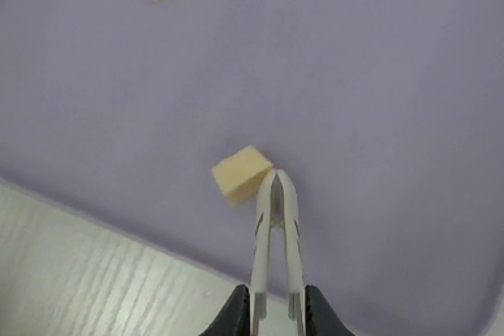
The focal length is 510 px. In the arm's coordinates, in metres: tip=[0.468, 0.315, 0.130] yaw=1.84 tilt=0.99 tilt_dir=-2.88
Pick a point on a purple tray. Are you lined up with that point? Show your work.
Purple tray: at (400, 55)
Where the gripper would land if lowered straight down: (275, 294)
Gap right in the image ≈ 0.067 m
Gap up in the image ≈ 0.126 m
Image right, in the arm's axes = (cos(yaw), sin(yaw)) = (cos(1.84), sin(1.84)) = (-0.266, 0.964)
Image up, in the arm's axes = (-sin(yaw), cos(yaw)) = (-0.964, -0.266)
Move = gap right · image right + gap up · image up = 0.067 · (-0.266, 0.964) + 0.126 · (-0.964, -0.266) = (-0.139, 0.031) m
Goal = tip + move = (0.468, 0.315) + (-0.139, 0.031) = (0.329, 0.346) m
Length of the move = √((-0.139)² + 0.031²) = 0.142 m
Lined up (within 0.02 m)? 0.142 ≥ 0.02, so no
